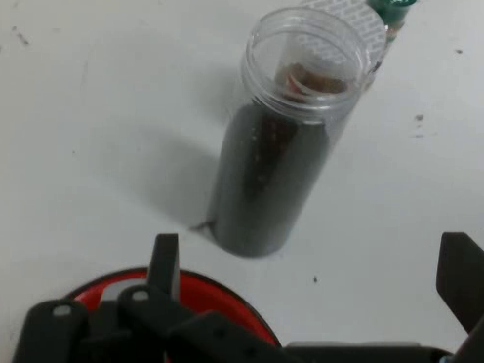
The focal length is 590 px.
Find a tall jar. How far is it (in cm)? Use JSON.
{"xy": [304, 64], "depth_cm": 38.2}
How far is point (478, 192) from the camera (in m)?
0.472
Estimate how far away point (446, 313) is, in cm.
41.5
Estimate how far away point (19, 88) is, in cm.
48.0
